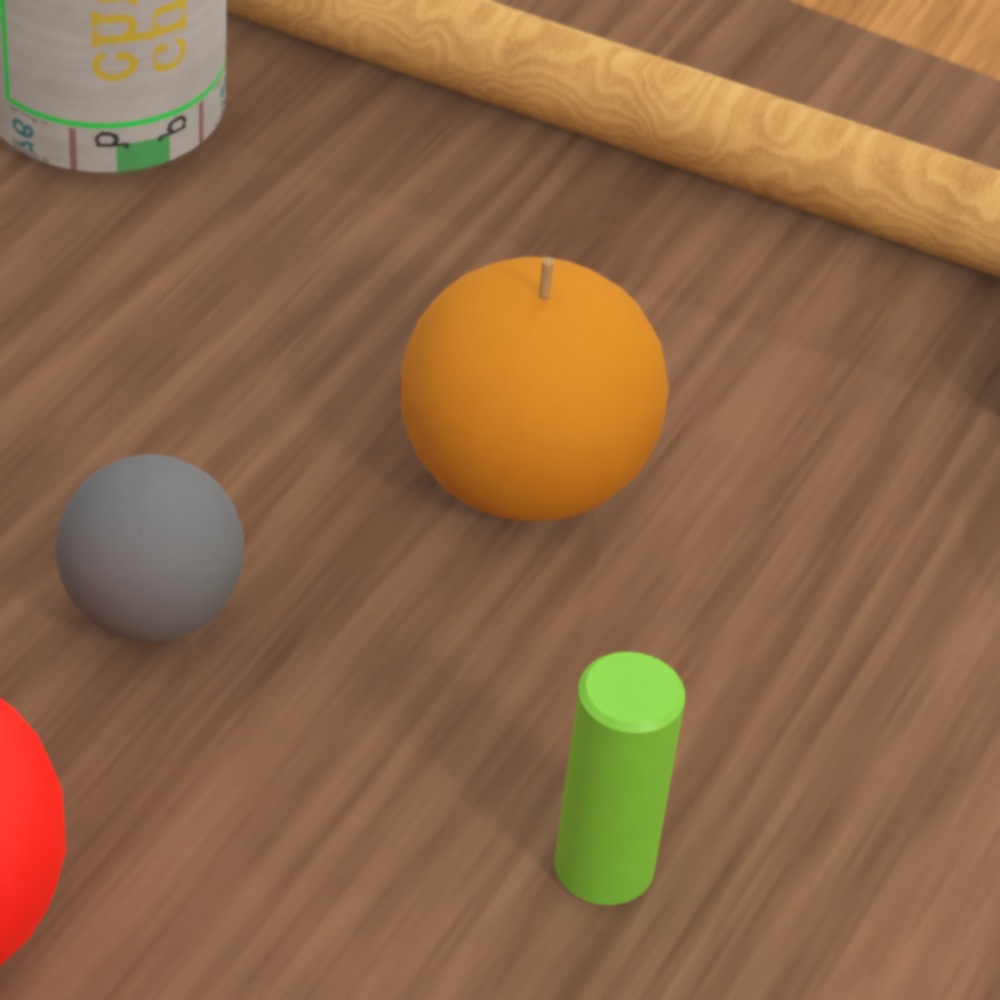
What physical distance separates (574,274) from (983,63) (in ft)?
4.709

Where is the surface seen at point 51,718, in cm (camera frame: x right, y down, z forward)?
(-9.4, 4.6, 61.9)

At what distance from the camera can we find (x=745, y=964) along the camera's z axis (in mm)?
588

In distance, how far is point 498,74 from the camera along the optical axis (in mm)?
759

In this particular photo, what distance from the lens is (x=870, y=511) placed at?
0.680 metres

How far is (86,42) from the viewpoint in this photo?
2.324ft

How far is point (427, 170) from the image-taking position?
0.756 metres

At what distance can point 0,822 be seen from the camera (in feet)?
1.760

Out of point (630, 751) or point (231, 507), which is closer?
point (630, 751)

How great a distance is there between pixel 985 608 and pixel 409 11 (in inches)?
8.86

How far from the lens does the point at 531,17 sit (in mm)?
764

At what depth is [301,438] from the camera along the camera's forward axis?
0.684m

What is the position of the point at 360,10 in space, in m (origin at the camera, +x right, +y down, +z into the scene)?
(-0.036, -0.127, 0.768)

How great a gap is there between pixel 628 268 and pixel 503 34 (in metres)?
0.073

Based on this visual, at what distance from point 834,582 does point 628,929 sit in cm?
11.0

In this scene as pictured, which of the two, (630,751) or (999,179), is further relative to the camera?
(999,179)

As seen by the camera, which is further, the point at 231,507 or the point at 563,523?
the point at 563,523
